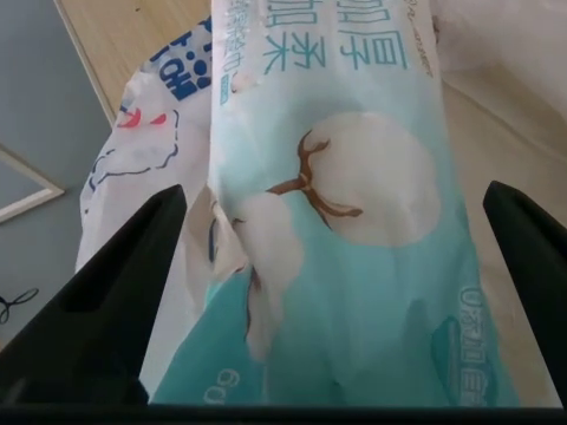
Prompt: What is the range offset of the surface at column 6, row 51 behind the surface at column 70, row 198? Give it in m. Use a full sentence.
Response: From the viewpoint, the surface at column 6, row 51 is farther than the surface at column 70, row 198 by approximately 0.42 metres.

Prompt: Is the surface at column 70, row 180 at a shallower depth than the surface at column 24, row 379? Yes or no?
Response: No

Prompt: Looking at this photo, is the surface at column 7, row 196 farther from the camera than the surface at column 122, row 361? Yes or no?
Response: Yes

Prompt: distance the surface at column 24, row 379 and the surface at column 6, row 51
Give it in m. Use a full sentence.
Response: The straight-line distance between the surface at column 24, row 379 and the surface at column 6, row 51 is 2.30 metres.

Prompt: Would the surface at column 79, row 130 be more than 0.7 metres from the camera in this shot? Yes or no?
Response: Yes

